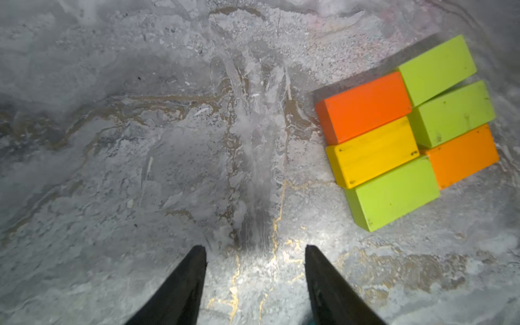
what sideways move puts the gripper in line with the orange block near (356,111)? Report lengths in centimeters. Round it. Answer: Right by 7 centimeters.
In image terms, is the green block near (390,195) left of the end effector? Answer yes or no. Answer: No.
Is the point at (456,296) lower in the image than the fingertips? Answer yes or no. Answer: Yes.
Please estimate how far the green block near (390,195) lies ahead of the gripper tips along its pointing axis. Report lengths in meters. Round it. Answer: 0.04 meters.
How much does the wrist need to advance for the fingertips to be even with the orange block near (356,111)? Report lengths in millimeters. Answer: 59 millimeters.
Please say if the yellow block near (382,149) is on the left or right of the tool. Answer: Right.
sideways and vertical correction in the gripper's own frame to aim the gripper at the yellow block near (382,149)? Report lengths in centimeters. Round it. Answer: Right by 9 centimeters; up by 3 centimeters.
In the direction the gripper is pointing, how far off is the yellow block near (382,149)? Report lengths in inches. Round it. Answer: 2 inches.
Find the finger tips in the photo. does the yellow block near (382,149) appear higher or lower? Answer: Higher.
